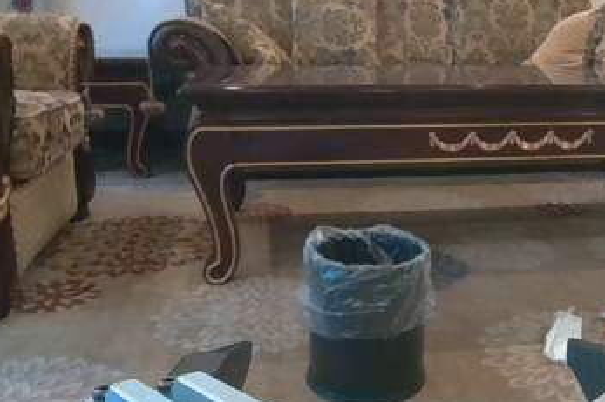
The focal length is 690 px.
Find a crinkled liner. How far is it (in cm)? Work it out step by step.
Position in the image: (367, 291)
Endpoints: (305, 281), (429, 281)
Apparent size = 429 - 305 = 124 px
True size ≈ 21.9 cm
Depth = focal length · true size / apparent size = 690 · 21.9 / 124 = 121.9 cm
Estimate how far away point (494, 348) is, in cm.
144.9
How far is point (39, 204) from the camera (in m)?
1.835
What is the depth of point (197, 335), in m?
1.497
